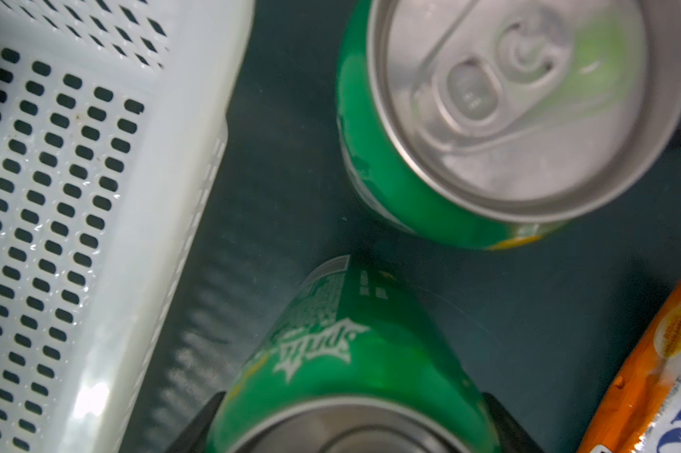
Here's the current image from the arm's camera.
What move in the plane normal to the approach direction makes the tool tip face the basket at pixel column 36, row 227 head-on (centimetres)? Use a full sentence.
Relative to where the gripper currently aims, the basket lies 16cm left and 2cm up.
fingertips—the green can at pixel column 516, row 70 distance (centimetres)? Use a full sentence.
Measured at the fingertips, my distance to the green can at pixel column 516, row 70 is 9cm.
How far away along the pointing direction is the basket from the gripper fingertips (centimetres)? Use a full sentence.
The along-axis distance from the fingertips to the basket works out to 8cm.
